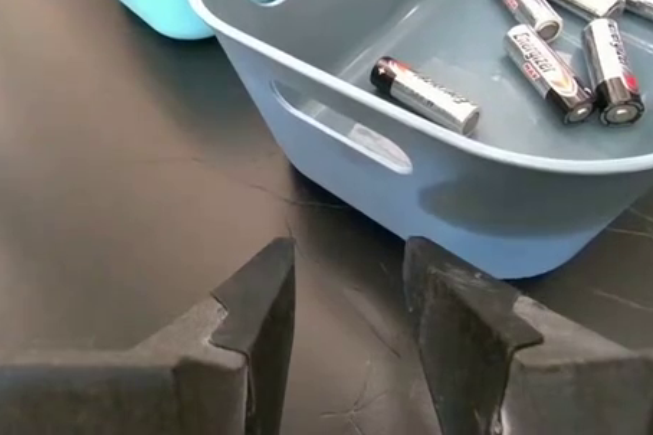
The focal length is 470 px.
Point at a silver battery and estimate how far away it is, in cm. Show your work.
Pixel: (429, 98)
Edges: (374, 68), (476, 125)
Span in pixels = sqrt((476 - 374)^2 + (125 - 68)^2) = 117 px
Physical span: about 5.0 cm
Distance = focal length * physical span / span in pixels = 470 * 5.0 / 117 = 20.1 cm
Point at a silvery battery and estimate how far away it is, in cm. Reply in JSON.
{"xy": [565, 94], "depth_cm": 17.8}
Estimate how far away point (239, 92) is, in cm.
23.0
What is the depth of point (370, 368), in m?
0.142
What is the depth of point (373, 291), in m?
0.156
